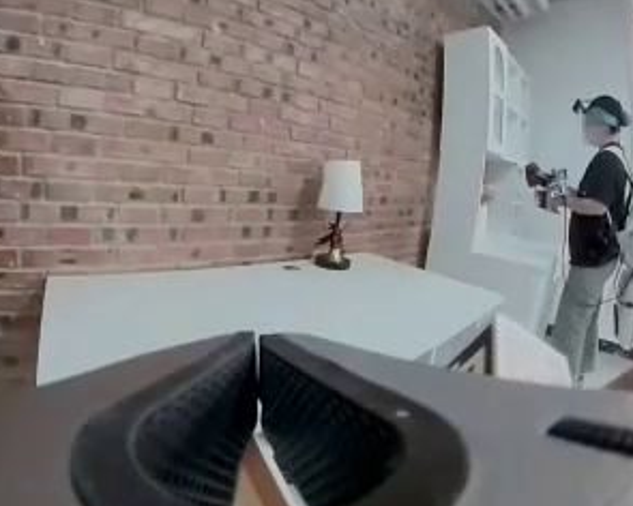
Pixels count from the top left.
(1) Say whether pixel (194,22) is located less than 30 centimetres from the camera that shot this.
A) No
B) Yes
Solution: A) No
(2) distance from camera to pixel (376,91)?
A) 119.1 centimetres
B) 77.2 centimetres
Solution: A) 119.1 centimetres
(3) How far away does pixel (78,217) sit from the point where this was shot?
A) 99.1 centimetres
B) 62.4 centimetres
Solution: B) 62.4 centimetres
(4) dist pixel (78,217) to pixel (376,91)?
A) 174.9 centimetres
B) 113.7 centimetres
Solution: B) 113.7 centimetres
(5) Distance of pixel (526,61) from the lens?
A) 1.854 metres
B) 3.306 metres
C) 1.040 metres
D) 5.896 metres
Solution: A) 1.854 metres
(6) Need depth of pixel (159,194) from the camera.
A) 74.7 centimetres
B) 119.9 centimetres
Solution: A) 74.7 centimetres
